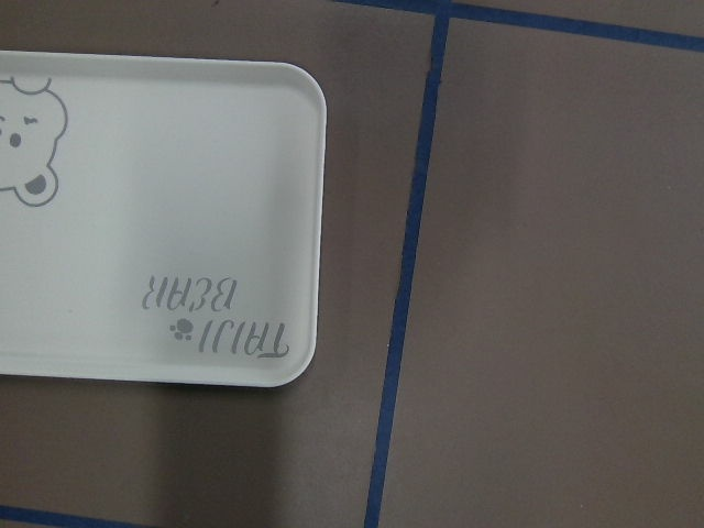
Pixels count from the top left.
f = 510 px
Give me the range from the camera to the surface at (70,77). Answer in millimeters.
It's roughly 355 millimeters from the lens.
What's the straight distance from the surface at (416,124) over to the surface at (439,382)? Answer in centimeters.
18.4 centimeters or so.
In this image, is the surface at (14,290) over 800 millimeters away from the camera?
no
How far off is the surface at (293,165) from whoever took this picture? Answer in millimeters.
Close to 356 millimeters.
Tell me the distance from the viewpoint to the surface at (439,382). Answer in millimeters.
It's about 363 millimeters away.
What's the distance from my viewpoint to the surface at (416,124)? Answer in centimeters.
About 35.9 centimeters.
